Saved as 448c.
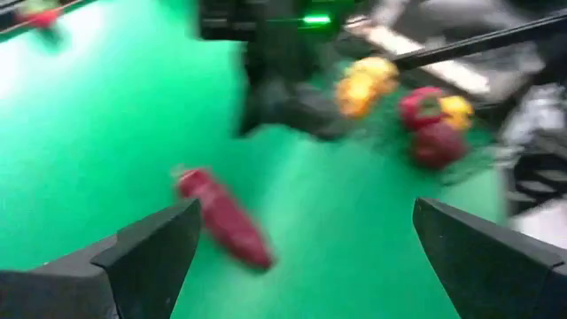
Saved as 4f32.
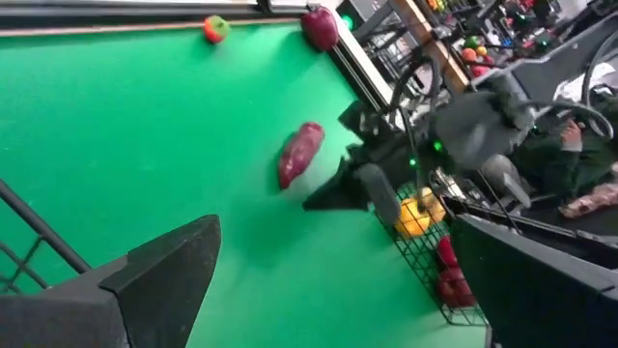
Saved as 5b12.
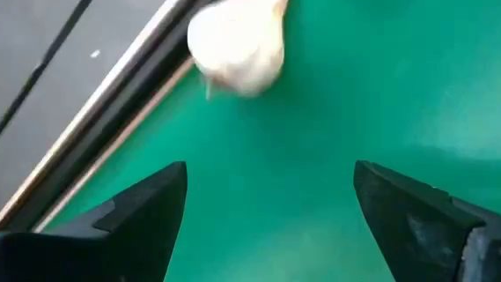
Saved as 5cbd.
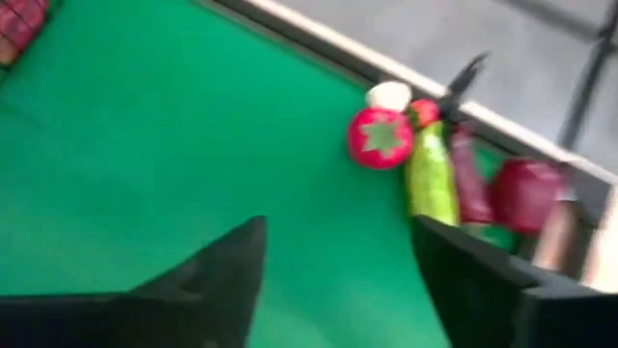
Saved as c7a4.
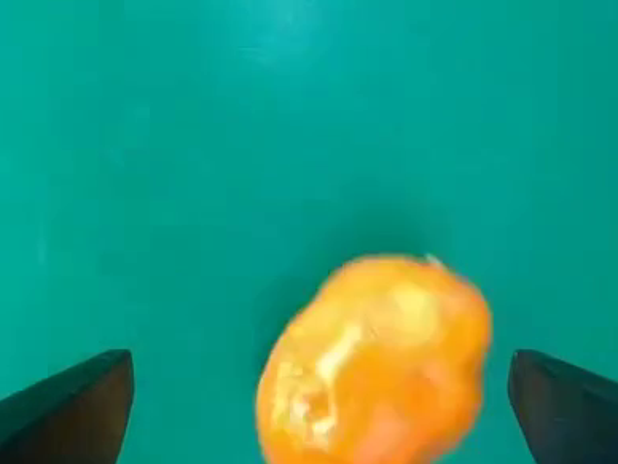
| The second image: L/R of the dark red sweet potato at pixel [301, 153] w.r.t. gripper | left |
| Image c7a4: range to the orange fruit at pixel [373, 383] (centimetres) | 16 |
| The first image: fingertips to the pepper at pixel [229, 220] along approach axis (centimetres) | 15 |
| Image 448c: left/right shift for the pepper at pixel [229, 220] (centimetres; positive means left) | 7 |
